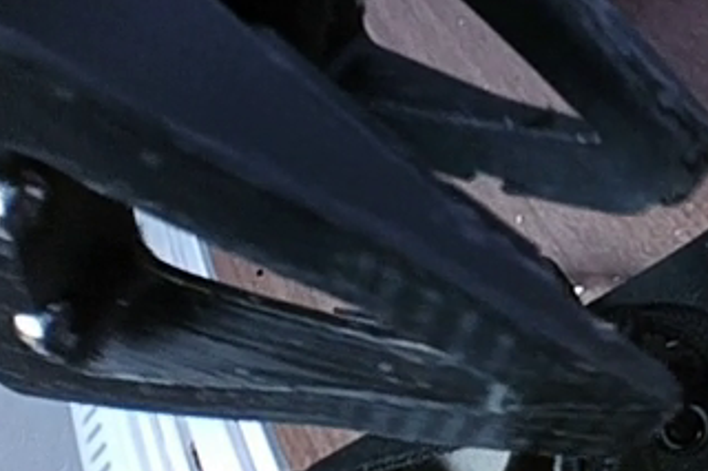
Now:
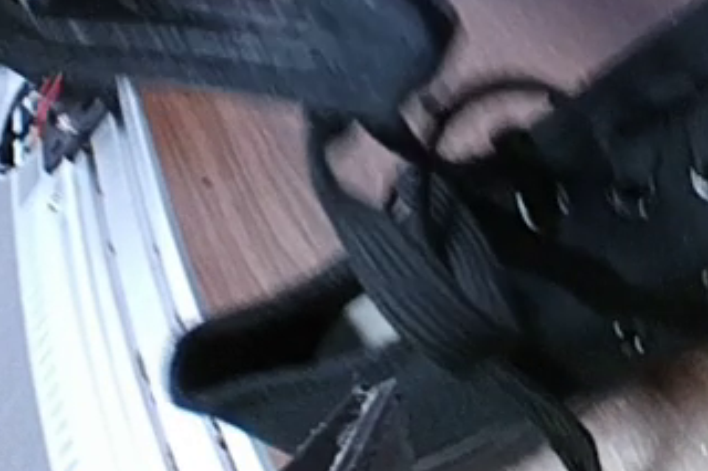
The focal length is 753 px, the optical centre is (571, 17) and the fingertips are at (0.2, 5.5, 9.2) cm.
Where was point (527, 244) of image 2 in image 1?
[663, 461]
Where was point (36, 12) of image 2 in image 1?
[62, 354]
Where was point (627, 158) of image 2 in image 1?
out of view
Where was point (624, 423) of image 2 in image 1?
out of view
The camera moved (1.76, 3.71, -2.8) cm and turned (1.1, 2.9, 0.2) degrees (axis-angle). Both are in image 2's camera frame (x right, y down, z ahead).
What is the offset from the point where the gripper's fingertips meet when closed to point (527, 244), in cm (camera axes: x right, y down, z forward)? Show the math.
Same point in image 1: (663, 461)
Lens distortion: too large to triangulate
Depth by eye ≈ 13.8 cm
Right of the camera = (x − centre x) × depth / focal length = (527 − 571) × 13.8 / 753 = -0.8 cm
Down from the camera = (y − centre y) × depth / focal length = (244 − 17) × 13.8 / 753 = 4.2 cm
From the fingertips = (right, down, depth) − fingertips = (-0.8, 4.2, 13.8) − (0.2, 5.5, 9.2) = (-1.0, -1.3, 4.6) cm
Would closing now pinch that exact spot? no
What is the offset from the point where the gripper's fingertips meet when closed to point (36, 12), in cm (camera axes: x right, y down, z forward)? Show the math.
Same point in image 1: (62, 354)
Lens distortion: too large to triangulate
Depth by eye ≈ 9.1 cm
Right of the camera ≈ -7.9 cm
Down from the camera ≈ -0.1 cm
From the fingertips = (right, down, depth) − fingertips = (-7.9, -0.1, 9.1) − (0.2, 5.5, 9.2) = (-8.1, -5.6, -0.1) cm
Would closing now pinch that exact spot? no
